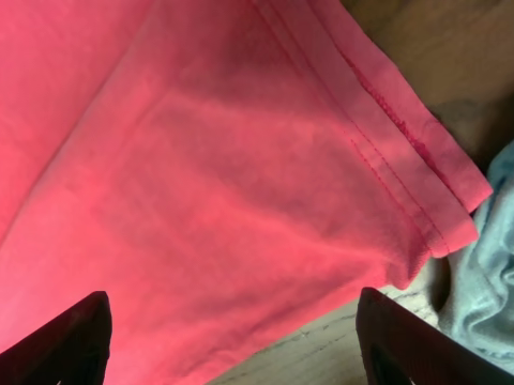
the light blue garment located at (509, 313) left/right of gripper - Right
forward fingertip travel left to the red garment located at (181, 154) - 10.0 cm
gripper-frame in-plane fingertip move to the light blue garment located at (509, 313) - 12.2 cm right and 4.1 cm down
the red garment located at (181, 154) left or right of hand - Left
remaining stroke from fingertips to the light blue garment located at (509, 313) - 4.4 cm
